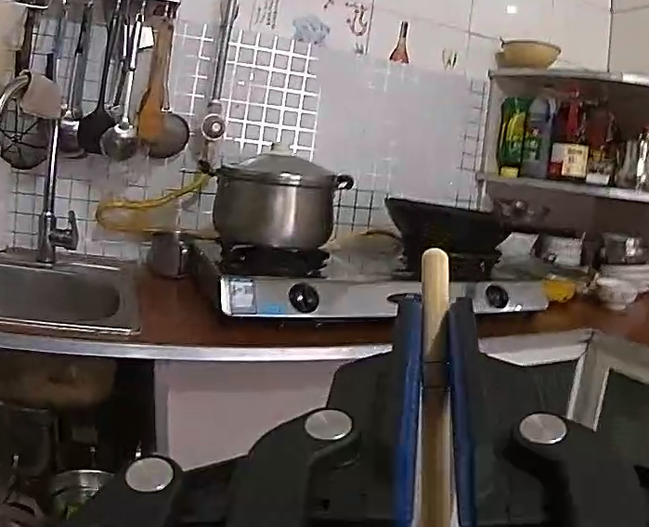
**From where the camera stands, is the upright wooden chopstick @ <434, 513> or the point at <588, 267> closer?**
the upright wooden chopstick @ <434, 513>

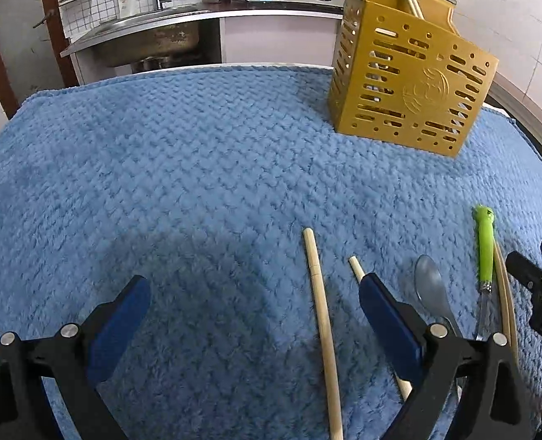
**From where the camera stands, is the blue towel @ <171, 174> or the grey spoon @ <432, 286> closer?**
the grey spoon

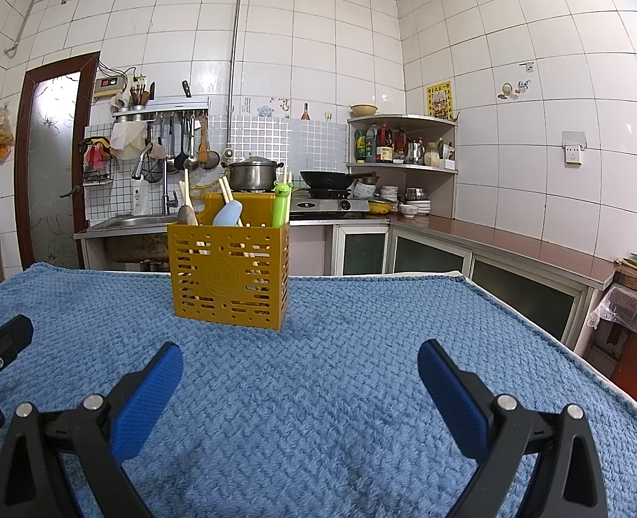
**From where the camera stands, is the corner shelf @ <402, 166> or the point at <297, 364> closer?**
the point at <297, 364>

